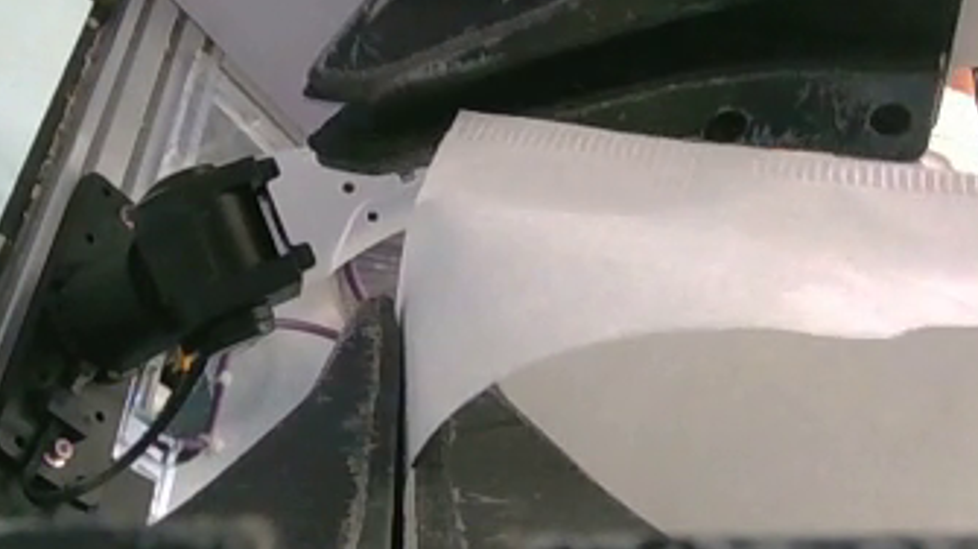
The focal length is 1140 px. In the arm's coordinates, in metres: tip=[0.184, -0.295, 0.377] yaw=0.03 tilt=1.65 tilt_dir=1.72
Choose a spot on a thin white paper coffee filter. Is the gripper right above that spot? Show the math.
Thin white paper coffee filter: at (786, 343)
Spot straight below the gripper: below the image
Error right in the image ≈ -0.003 m
Error up in the image ≈ -0.029 m, after correcting for the viewing angle (in raw pixels, the point is above the landing spot)
Image right, in the arm's axes = (cos(yaw), sin(yaw)) = (cos(0.03), sin(0.03)) = (1.000, 0.030)
Image up, in the arm's axes = (-sin(yaw), cos(yaw)) = (-0.030, 1.000)
Move = error right × image right + error up × image up = -0.003 × (1.000, 0.030) + (-0.029) × (-0.030, 1.000) = (-0.002, -0.029) m
New position = tip + move = (0.184, -0.295) + (-0.002, -0.029) = (0.182, -0.324) m
Length of the move = √((-0.002)² + (-0.029)²) = 0.029 m
Lined up (within 0.02 m)? 0.029 ≥ 0.02, so no
